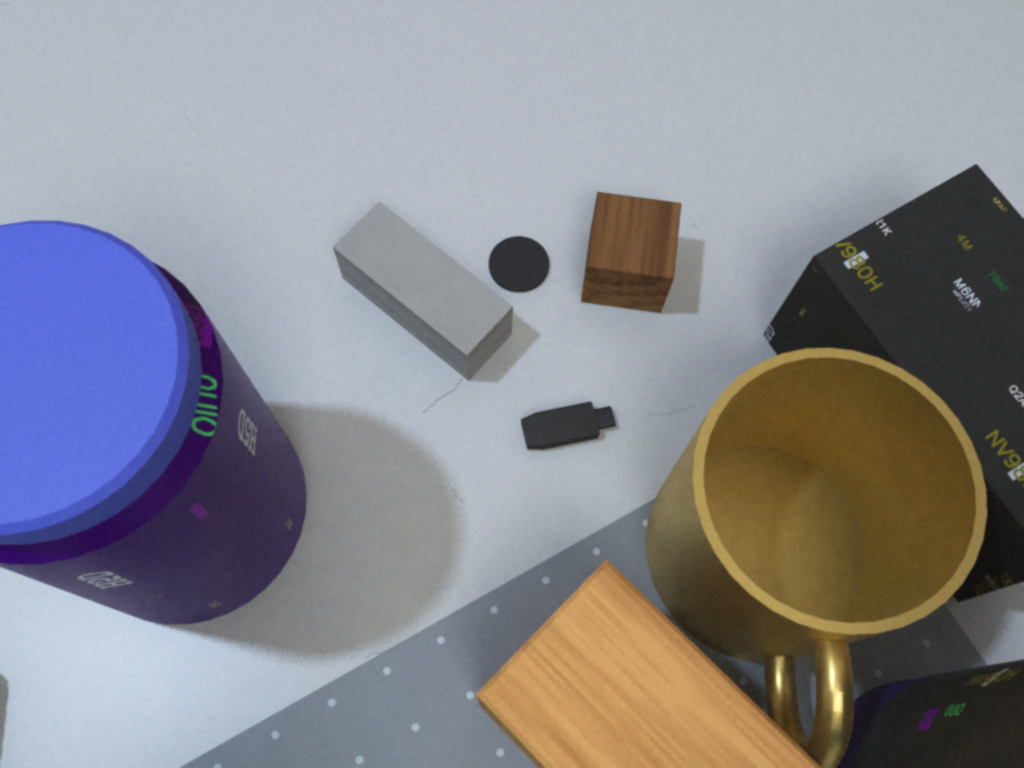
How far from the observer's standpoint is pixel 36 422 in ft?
0.758

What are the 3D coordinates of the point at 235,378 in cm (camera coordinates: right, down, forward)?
(-7.4, -0.1, 27.3)

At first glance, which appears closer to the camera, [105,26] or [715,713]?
[715,713]

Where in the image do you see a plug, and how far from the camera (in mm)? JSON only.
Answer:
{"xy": [565, 425], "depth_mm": 381}

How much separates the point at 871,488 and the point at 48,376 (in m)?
0.262

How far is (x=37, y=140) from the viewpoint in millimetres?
426

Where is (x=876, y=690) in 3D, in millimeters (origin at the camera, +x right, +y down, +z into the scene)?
(124, 104, 347)

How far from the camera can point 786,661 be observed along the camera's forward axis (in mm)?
332

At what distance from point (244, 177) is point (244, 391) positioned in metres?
0.169

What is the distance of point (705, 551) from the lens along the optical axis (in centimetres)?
28.5

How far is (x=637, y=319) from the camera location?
403 mm

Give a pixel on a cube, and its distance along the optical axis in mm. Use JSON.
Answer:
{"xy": [631, 252], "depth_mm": 377}

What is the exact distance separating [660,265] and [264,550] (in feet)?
0.566

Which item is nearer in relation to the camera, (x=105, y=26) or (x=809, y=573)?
(x=809, y=573)

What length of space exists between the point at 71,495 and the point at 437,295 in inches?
6.90

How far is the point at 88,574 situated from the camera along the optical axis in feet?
0.848

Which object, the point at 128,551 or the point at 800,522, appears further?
the point at 800,522

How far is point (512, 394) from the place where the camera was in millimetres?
392

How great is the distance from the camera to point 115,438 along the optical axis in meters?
0.230
